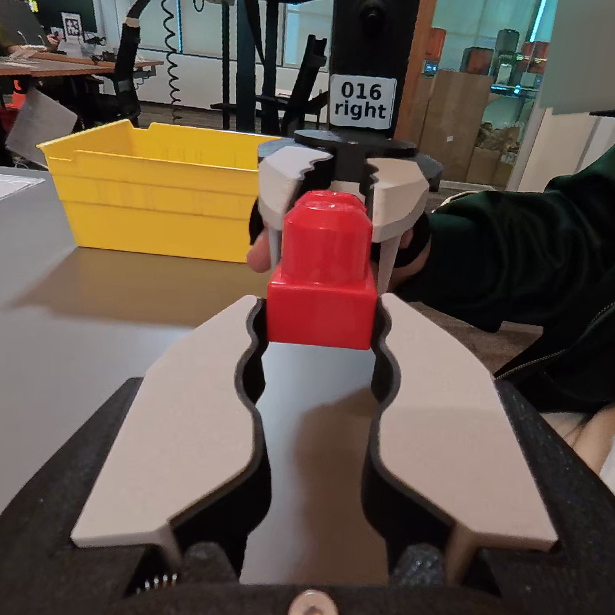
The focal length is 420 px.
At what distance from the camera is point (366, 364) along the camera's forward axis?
1.073 ft

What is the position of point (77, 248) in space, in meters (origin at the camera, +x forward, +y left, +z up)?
(0.465, 0.245, 0.059)

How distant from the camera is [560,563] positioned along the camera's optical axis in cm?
5.6

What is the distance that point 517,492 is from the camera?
0.215 feet

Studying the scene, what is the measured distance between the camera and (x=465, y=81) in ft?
13.199

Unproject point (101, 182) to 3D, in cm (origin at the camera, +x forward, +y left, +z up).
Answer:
(42.4, 19.8, 11.7)

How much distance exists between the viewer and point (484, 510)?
2.48 inches

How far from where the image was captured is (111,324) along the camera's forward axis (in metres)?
0.344

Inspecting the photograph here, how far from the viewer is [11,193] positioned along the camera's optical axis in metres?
0.596

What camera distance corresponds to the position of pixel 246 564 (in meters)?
0.186

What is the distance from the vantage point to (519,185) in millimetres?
3667
